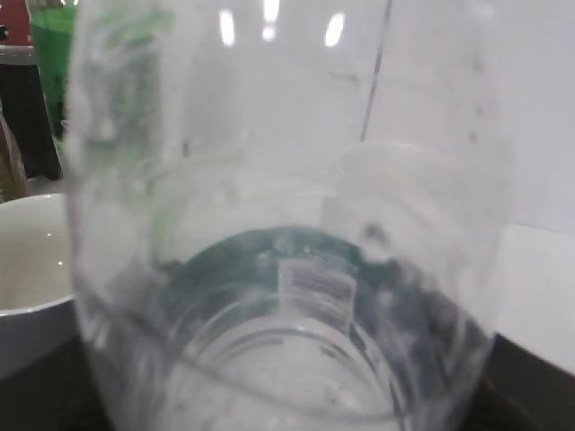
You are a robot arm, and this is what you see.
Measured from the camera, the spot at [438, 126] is 15 in away.
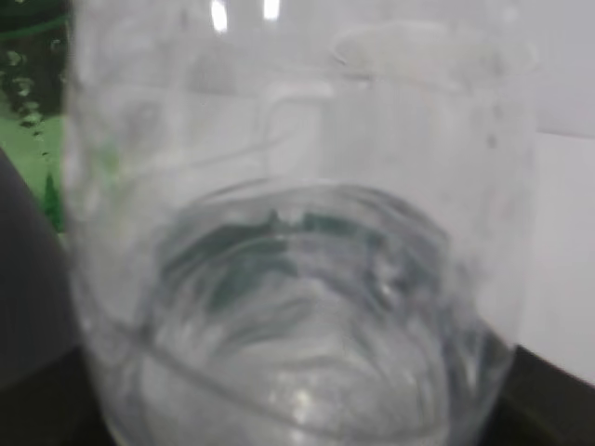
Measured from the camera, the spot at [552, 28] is 11 in away.
